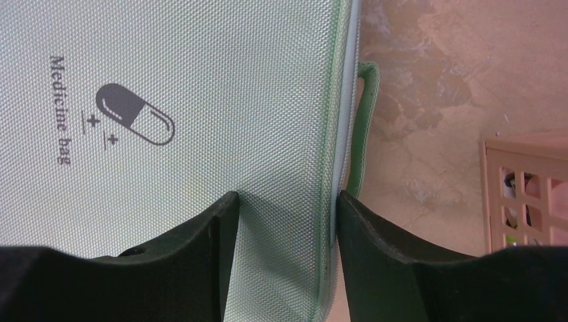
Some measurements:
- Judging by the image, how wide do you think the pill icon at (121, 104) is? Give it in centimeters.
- around 1.6 centimeters
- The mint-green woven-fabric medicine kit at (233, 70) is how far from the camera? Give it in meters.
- around 0.130 meters
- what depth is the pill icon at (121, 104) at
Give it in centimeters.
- around 13.9 centimeters
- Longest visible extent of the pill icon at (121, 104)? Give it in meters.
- around 0.041 meters
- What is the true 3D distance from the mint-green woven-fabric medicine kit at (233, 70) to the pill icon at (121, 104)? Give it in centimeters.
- around 5.8 centimeters
